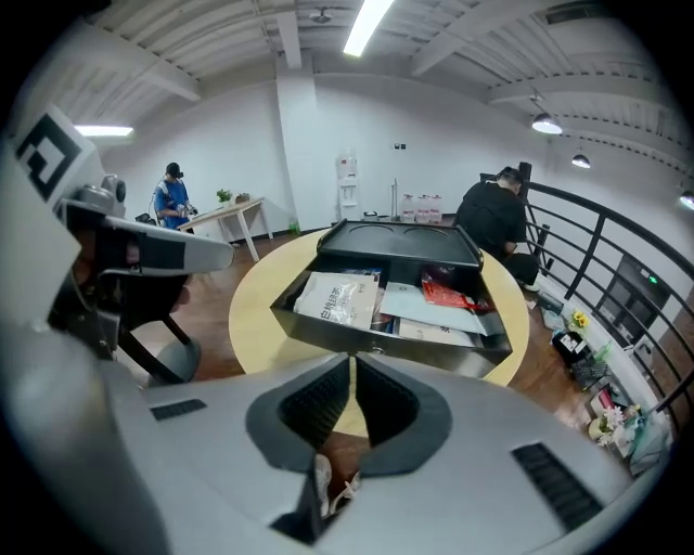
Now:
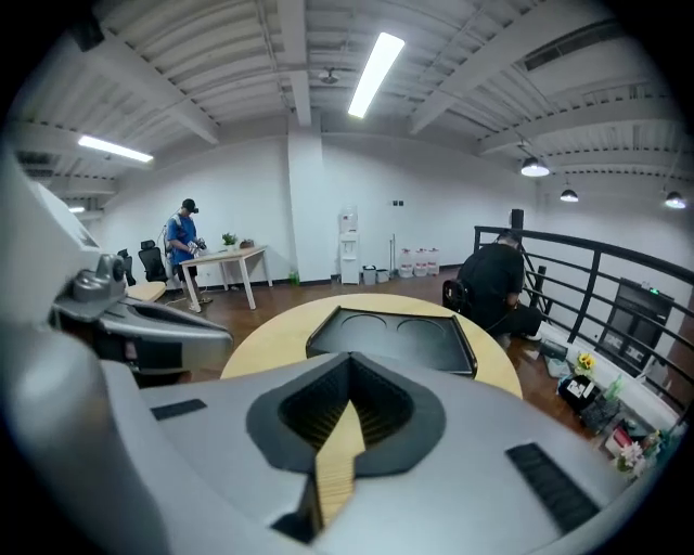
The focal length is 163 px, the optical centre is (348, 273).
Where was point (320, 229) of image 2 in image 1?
[317, 175]
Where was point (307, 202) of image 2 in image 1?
[302, 147]
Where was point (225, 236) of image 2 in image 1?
[219, 193]
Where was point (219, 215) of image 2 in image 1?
[209, 173]
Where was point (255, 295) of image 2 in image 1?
[257, 248]
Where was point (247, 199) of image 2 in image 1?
[238, 152]
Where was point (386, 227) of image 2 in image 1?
[387, 171]
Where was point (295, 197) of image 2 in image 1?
[289, 144]
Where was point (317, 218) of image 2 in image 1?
[313, 164]
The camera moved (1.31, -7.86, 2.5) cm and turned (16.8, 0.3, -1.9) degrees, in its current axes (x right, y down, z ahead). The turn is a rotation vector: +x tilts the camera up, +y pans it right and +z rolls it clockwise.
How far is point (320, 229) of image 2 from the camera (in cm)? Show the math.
Same point in image 1: (317, 175)
Lens distortion: too large to triangulate
Depth ≈ 255.2 cm
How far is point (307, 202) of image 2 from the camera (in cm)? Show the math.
Same point in image 1: (302, 147)
Lens distortion: too large to triangulate
Depth ≈ 239.4 cm
